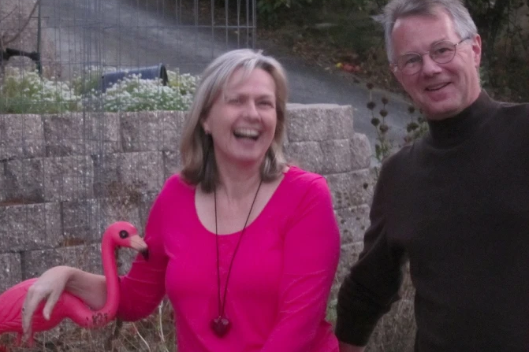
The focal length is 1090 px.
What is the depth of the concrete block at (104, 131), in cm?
702.3
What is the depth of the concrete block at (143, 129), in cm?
728.9
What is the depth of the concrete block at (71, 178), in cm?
681.2
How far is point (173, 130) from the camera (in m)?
7.414
